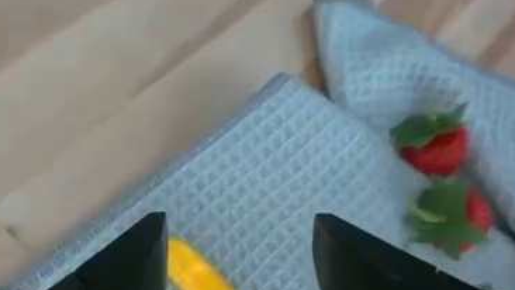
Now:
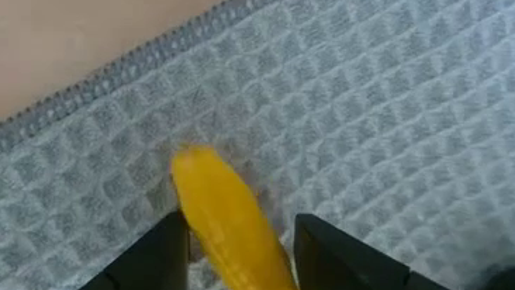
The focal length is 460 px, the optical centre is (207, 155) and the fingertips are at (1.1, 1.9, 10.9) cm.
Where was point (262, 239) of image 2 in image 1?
[215, 279]
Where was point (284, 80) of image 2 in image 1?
[211, 194]
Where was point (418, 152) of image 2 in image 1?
[294, 219]
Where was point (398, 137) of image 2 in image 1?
[281, 213]
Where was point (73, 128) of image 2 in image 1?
[106, 237]
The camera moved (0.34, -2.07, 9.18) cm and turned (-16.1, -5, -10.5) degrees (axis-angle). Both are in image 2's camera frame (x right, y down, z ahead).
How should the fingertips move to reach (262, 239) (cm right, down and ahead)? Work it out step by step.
Same point in image 1: (215, 279)
Lens distortion: small
Corrected for the turn = (215, 279) rotated by (16.1, 5, 10.5) degrees = (244, 151)
Parallax in y = 151 - 239 = -88 px
Pixels from centre = 151 - 155 = -4 px
Depth = (focal length * move down - pixels from centre * move ahead) / parallax = (460 * (-2.07) - (-4) * 9.18) / (-88) = (-952.2 - (-36.72)) / (-88) = -915.48 / (-88) = 10.4 cm
Right of the camera = (x - centre x) * depth / focal length = (262 - 207) * 10.4 / 460 = 1.2 cm
Down from the camera = (y - centre y) * depth / focal length = (239 - 155) * 10.4 / 460 = 1.9 cm
From the fingertips = (right, down, depth) - fingertips = (1.2, 1.9, 10.4) - (1.1, 1.9, 10.9) = (0.1, 0.0, -0.5) cm
Would the fingertips close on that exact spot? yes
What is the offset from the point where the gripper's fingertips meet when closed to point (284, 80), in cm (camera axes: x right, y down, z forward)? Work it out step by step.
Same point in image 1: (211, 194)
Lens distortion: small
Corrected for the turn = (211, 194) rotated by (16.1, 5, 10.5) degrees = (256, 68)
Parallax in x = 256 - 284 = -28 px
Pixels from centre = 256 - 207 = 49 px
Depth = (focal length * move right - pixels from centre * move ahead) / parallax = (460 * 0.34 - 49 * 9.18) / (-28) = (156.4 - 449.82) / (-28) = -293.42 / (-28) = 10.5 cm
Right of the camera = (x - centre x) * depth / focal length = (284 - 207) * 10.5 / 460 = 1.8 cm
Down from the camera = (y - centre y) * depth / focal length = (80 - 155) * 10.5 / 460 = -1.7 cm
From the fingertips = (right, down, depth) - fingertips = (1.8, -1.7, 10.5) - (1.1, 1.9, 10.9) = (0.7, -3.6, -0.4) cm
Would the fingertips close on that exact spot? no
